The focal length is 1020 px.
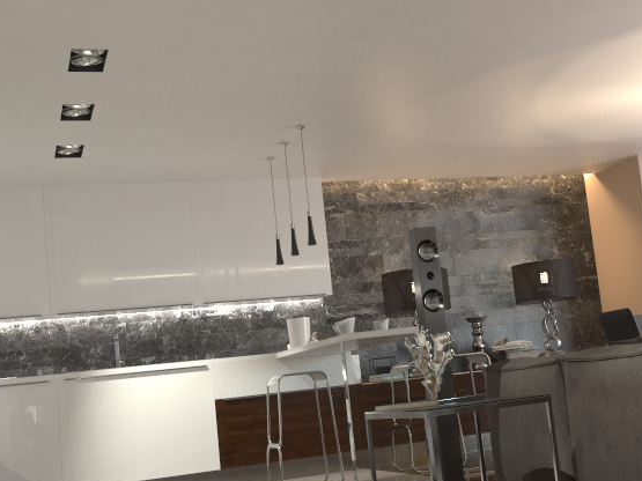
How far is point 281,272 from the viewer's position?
28.6ft

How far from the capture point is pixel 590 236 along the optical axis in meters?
10.0

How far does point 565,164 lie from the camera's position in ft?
30.7

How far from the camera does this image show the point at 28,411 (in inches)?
302

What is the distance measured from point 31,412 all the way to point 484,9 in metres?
4.54

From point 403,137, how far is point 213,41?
8.78 feet

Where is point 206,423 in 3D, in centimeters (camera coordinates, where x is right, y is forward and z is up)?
(-87, 799, -141)

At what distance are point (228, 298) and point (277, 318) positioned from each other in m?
0.60

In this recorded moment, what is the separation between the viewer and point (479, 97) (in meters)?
6.83

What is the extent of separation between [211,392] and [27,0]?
4071mm

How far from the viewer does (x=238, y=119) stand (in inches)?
271

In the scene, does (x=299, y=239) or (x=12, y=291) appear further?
(x=299, y=239)

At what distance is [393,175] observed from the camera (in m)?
9.13

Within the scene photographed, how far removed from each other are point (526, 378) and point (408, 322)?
212 inches

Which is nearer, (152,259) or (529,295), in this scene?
(152,259)

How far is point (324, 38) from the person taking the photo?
17.8 feet

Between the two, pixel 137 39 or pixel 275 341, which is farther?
pixel 275 341

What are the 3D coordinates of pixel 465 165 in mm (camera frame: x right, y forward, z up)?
(1293, 9008, 667)

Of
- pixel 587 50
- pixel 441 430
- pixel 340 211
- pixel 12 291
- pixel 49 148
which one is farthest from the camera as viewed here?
pixel 340 211

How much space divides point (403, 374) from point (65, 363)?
9.51 ft

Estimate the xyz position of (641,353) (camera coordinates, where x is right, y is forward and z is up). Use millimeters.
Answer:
(935, 2896, -330)

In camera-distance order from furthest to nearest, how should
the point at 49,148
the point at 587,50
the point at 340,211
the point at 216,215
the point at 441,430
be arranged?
the point at 340,211 → the point at 216,215 → the point at 49,148 → the point at 587,50 → the point at 441,430

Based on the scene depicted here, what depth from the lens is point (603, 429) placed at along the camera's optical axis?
10.1ft
